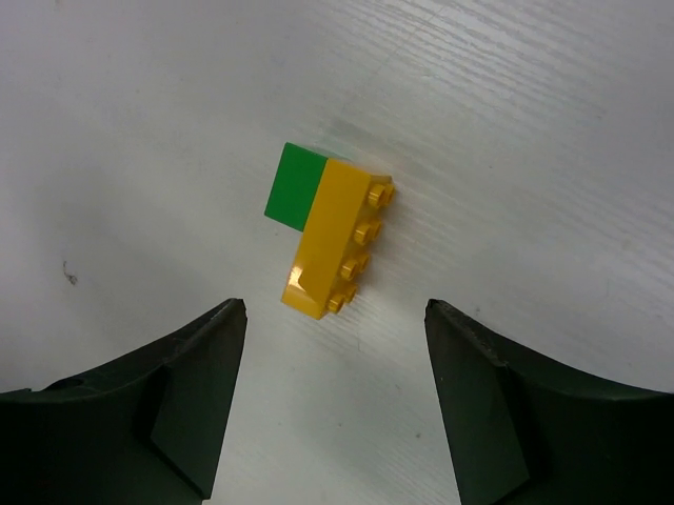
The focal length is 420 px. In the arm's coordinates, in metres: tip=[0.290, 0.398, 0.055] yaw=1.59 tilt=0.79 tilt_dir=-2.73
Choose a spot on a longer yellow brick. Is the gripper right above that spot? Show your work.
Longer yellow brick: at (332, 237)
Where the gripper would land: (371, 282)
Offset right in the picture ~ -0.007 m
Offset up in the picture ~ 0.024 m
Picture right, in the arm's axes = (cos(yaw), sin(yaw)) = (cos(1.59), sin(1.59)) = (-0.019, 1.000)
Picture up, in the arm's axes = (-sin(yaw), cos(yaw)) = (-1.000, -0.019)
Move = offset right * picture right + offset up * picture up = -0.007 * (-0.019, 1.000) + 0.024 * (-1.000, -0.019) = (-0.024, -0.007) m
Target = tip + move = (0.290, 0.398) + (-0.024, -0.007) = (0.266, 0.391) m
Length of the move = sqrt((-0.024)**2 + (-0.007)**2) = 0.025 m
Lined up (within 0.02 m)? 0.025 >= 0.02, so no
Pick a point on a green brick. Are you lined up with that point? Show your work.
Green brick: at (295, 187)
Where the gripper would land: (371, 282)
Offset right in the picture ~ -0.022 m
Offset up in the picture ~ 0.043 m
Picture right, in the arm's axes = (cos(yaw), sin(yaw)) = (cos(1.59), sin(1.59)) = (-0.019, 1.000)
Picture up, in the arm's axes = (-sin(yaw), cos(yaw)) = (-1.000, -0.019)
Move = offset right * picture right + offset up * picture up = -0.022 * (-0.019, 1.000) + 0.043 * (-1.000, -0.019) = (-0.043, -0.023) m
Target = tip + move = (0.290, 0.398) + (-0.043, -0.023) = (0.247, 0.375) m
Length of the move = sqrt((-0.043)**2 + (-0.023)**2) = 0.049 m
Lined up (within 0.02 m)? 0.049 >= 0.02, so no
